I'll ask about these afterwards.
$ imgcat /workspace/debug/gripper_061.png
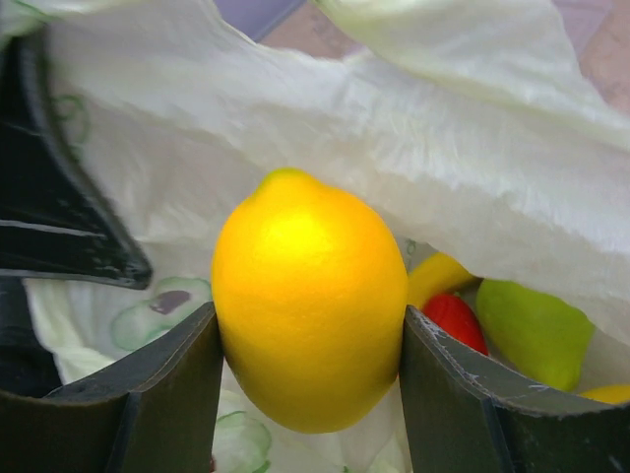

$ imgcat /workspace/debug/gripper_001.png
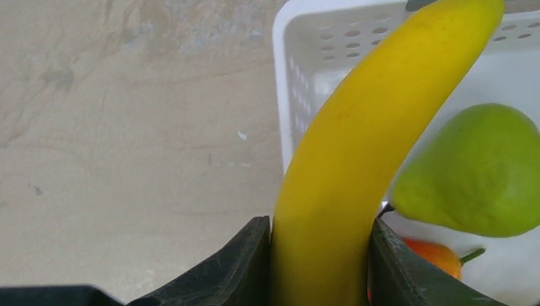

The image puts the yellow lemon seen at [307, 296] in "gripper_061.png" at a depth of 0.109 m.
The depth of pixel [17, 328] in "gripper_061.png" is 0.303 m.
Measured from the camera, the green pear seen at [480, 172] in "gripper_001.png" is 0.193 m away.
